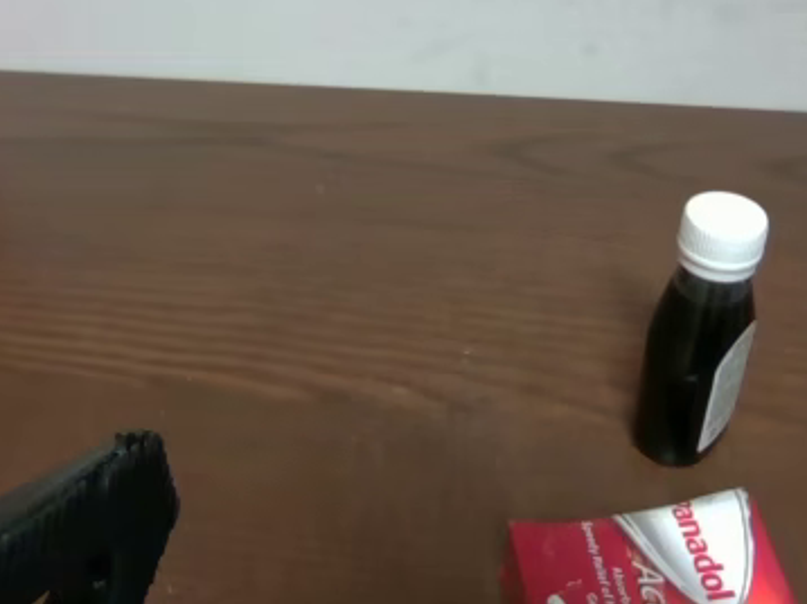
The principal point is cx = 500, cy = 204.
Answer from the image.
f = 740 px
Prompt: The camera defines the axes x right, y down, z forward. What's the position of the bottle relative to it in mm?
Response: 74, 44, 268

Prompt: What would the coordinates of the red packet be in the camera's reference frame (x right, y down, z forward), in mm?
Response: 54, 110, 229

